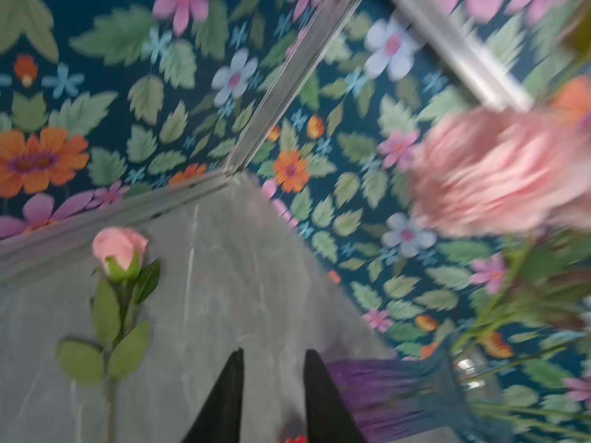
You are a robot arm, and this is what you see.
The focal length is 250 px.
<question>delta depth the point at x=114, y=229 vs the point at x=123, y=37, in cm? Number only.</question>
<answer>5.2</answer>
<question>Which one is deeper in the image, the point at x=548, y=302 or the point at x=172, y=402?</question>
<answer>point at x=172, y=402</answer>
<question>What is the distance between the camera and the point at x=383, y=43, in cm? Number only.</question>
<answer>40.1</answer>
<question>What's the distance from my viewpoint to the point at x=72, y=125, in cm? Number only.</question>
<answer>24.0</answer>
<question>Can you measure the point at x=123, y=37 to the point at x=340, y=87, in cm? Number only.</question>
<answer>34.0</answer>
